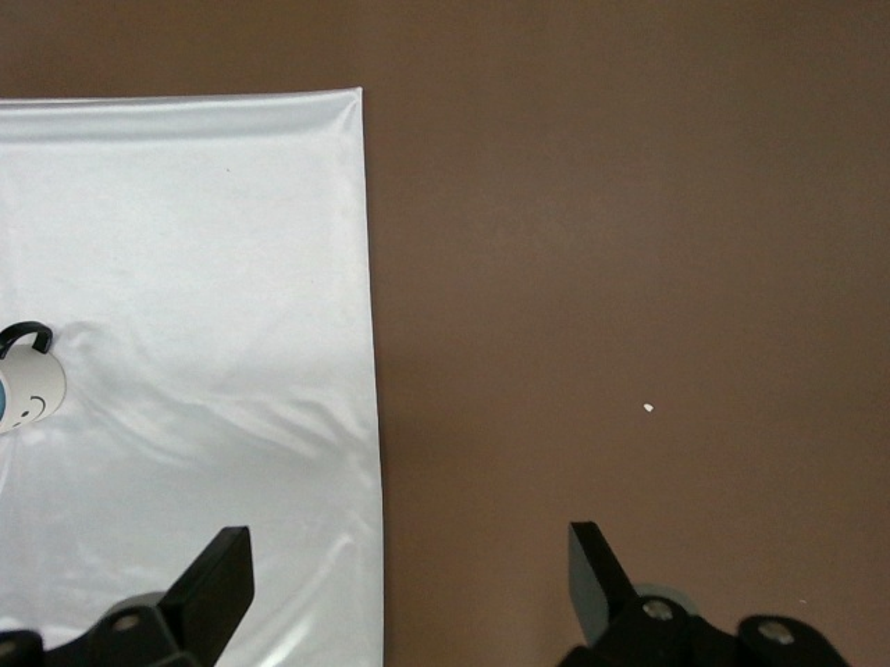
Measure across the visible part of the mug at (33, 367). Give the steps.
Real size ~ 10.7 cm
Endpoints: (33, 321), (33, 421)
Size in pixels = 421 - 321 = 100 px
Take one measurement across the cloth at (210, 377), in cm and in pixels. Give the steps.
Real size ~ 34.6 cm
Endpoints: (67, 377), (373, 377)
Size in pixels = 373 - 67 = 306 px
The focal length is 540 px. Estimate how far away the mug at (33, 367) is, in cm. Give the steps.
Distance from the camera = focal length * real size / size in pixels = 540 * 10.7 / 100 = 57.8 cm
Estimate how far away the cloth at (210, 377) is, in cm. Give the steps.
Distance from the camera = focal length * real size / size in pixels = 540 * 34.6 / 306 = 61.1 cm
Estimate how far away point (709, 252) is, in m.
0.579
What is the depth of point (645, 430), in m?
0.601
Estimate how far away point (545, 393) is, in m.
0.598
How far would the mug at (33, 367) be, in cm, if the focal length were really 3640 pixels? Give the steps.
Distance from the camera = focal length * real size / size in pixels = 3640 * 10.7 / 100 = 389.5 cm
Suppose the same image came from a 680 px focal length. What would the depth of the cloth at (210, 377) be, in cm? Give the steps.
Distance from the camera = focal length * real size / size in pixels = 680 * 34.6 / 306 = 76.9 cm
